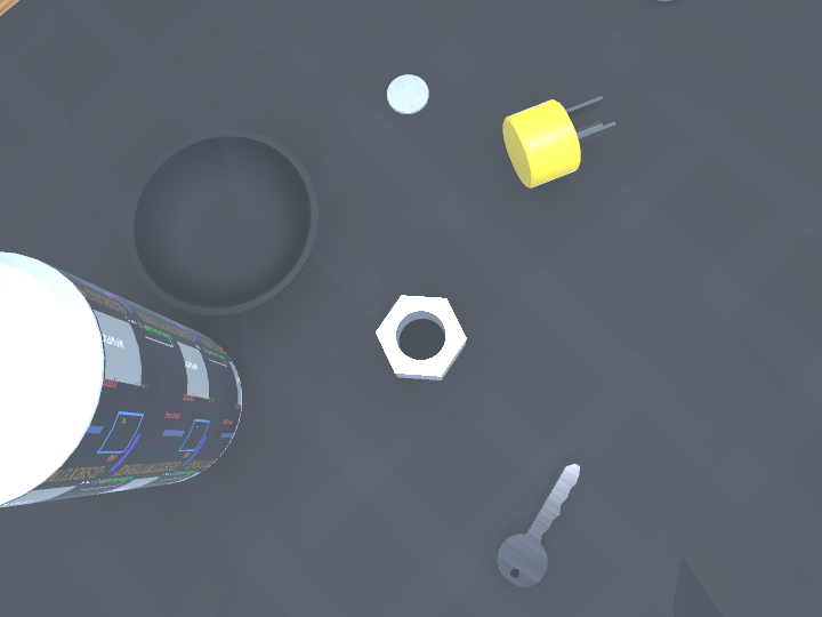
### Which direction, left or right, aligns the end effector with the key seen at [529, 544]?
right

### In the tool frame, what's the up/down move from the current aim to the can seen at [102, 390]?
up: 3.4 cm

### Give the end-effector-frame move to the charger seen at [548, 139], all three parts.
right: 4.6 cm; up: 8.3 cm; forward: 15.6 cm

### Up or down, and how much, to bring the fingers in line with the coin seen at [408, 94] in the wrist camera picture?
up: 9.9 cm

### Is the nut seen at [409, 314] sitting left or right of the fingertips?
left

